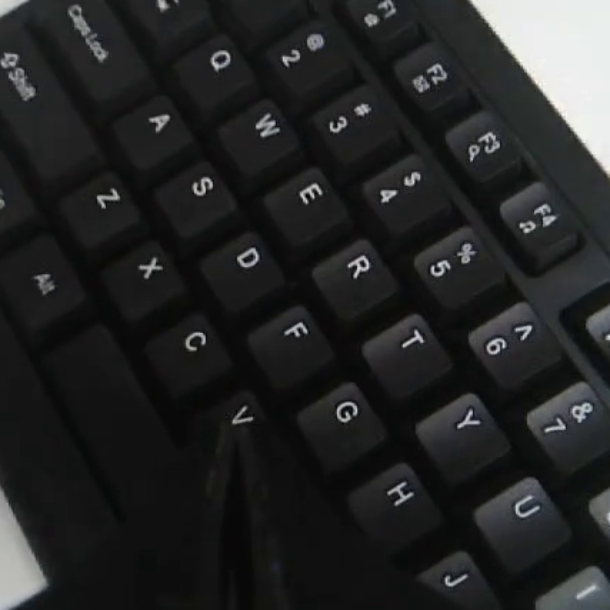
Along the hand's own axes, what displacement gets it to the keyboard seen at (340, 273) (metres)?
0.023m to the right, 0.031m up and 0.038m forward.
